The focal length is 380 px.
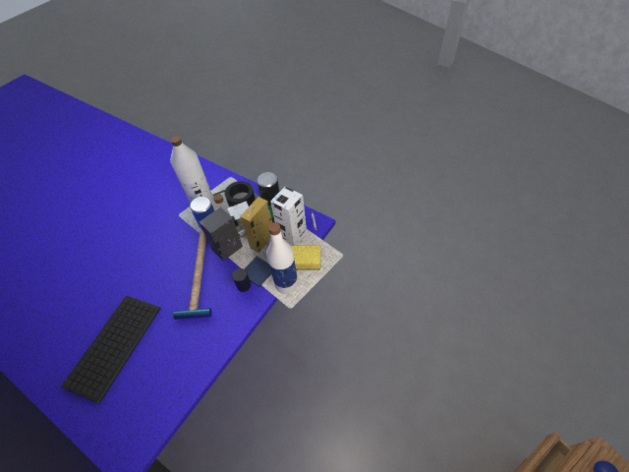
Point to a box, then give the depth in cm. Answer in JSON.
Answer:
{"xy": [221, 233], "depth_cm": 120.1}

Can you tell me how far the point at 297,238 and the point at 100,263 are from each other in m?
0.69

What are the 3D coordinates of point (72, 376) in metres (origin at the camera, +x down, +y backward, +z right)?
(0.395, -1.069, -0.684)

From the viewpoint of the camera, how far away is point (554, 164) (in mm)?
2428

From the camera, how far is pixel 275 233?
0.99 metres

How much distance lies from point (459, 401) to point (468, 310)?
1.456 ft

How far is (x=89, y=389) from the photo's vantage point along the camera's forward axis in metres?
1.04

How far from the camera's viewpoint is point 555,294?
6.226 feet

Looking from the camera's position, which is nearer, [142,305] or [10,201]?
[142,305]

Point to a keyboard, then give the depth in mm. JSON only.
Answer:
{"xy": [111, 349], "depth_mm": 1110}

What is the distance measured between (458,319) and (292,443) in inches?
37.61

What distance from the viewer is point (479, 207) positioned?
2.25 m

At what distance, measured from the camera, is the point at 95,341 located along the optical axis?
113.0 cm

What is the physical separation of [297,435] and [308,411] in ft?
0.33

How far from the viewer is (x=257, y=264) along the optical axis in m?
1.27

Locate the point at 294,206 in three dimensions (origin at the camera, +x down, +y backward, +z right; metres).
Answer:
(-0.089, -1.165, -0.062)

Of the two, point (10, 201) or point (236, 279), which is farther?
point (10, 201)

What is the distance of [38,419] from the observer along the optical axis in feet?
3.14

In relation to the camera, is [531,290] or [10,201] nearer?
[10,201]

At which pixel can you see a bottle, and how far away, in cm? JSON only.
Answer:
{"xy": [189, 171], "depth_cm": 126.1}
